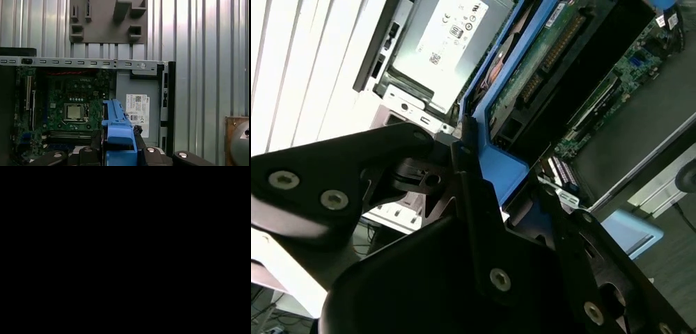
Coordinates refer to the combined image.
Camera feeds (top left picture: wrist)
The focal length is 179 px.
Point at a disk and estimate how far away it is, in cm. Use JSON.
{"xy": [116, 129], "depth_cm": 12.9}
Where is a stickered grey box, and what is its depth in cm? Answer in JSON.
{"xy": [139, 106], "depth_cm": 32.0}
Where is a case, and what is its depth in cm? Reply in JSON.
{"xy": [74, 63], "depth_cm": 30.7}
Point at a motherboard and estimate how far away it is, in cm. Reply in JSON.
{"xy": [69, 110], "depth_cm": 45.4}
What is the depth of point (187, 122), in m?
0.47
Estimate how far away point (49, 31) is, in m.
0.48
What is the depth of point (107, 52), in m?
0.48
